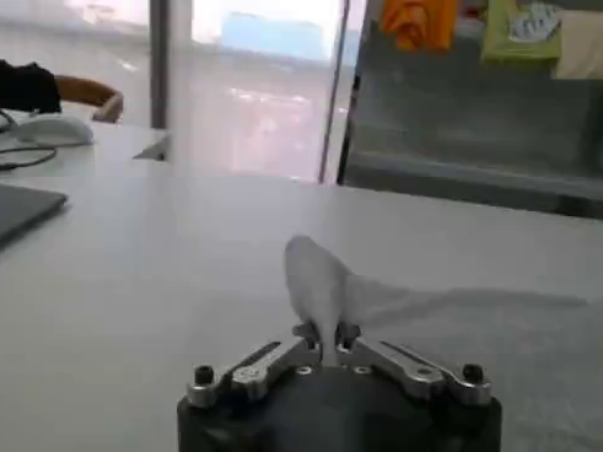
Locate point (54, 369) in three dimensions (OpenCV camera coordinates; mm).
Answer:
(-132, 77, 214)

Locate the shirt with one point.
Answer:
(496, 332)

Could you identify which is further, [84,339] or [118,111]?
[118,111]

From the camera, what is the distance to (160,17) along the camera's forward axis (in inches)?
59.87

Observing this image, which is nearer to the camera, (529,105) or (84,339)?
(84,339)

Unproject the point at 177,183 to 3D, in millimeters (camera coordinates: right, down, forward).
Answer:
(-155, -53, 504)

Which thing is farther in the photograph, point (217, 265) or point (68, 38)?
point (68, 38)

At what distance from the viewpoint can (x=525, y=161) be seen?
1.283m

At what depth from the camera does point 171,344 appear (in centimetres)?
24.6

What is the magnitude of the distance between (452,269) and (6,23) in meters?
1.931

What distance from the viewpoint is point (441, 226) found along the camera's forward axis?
1.614ft

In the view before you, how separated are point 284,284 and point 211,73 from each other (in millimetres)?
1470

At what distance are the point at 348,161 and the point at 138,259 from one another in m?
0.837

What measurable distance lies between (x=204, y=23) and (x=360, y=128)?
728 mm

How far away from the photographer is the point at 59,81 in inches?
58.56

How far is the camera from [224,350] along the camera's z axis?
0.250 meters

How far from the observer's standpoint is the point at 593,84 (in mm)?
1384

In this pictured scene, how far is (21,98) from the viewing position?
1.389 metres
